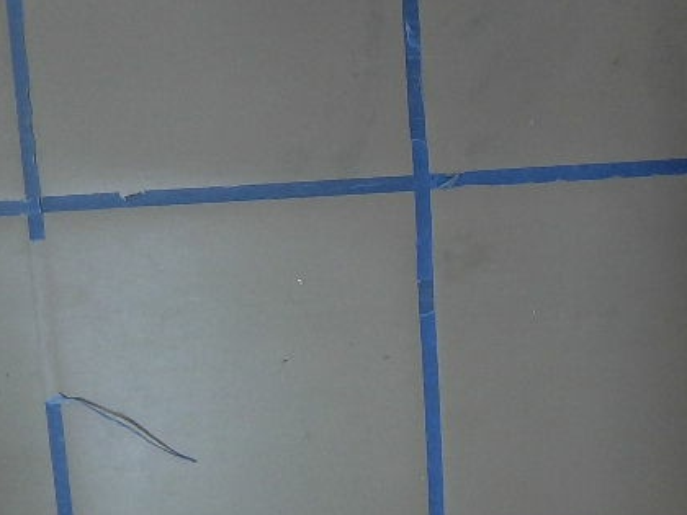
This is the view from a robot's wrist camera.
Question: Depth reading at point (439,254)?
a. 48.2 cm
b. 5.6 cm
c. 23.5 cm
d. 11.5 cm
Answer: a

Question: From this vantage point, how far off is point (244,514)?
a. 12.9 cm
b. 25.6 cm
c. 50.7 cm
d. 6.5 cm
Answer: c

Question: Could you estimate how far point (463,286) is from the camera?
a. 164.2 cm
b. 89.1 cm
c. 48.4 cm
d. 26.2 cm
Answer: c

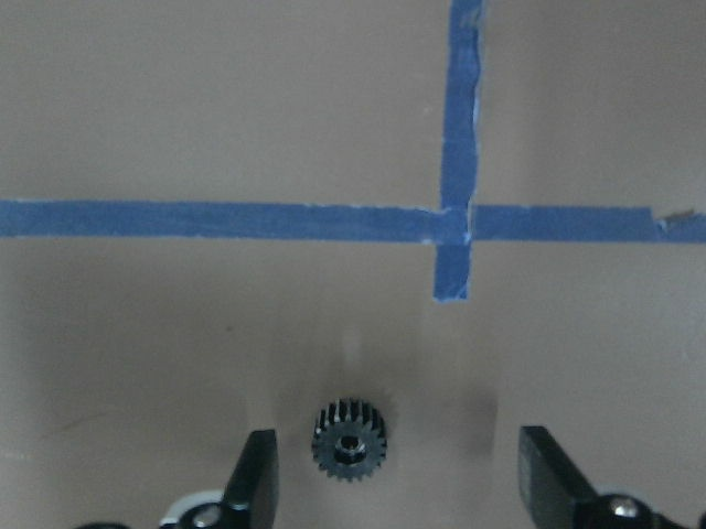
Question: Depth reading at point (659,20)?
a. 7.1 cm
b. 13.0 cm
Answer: b

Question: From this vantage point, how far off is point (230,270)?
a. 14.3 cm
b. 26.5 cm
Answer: a

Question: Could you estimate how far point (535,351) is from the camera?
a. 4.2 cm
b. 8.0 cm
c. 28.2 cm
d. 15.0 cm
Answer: d

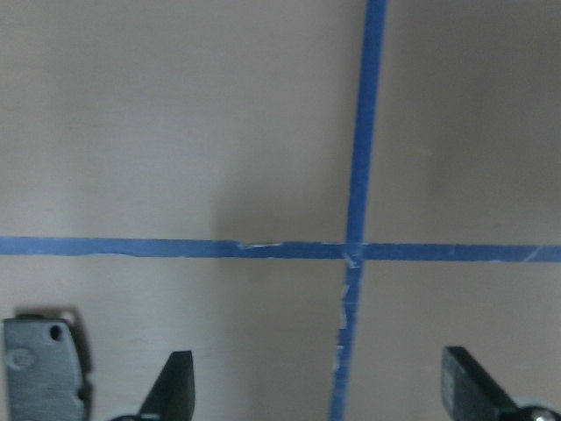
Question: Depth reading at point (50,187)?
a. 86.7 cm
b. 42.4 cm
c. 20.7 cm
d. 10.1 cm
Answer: c

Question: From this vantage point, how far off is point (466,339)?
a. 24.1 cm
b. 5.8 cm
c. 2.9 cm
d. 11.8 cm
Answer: a

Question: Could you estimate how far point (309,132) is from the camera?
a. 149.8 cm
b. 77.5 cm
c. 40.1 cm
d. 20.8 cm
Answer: d

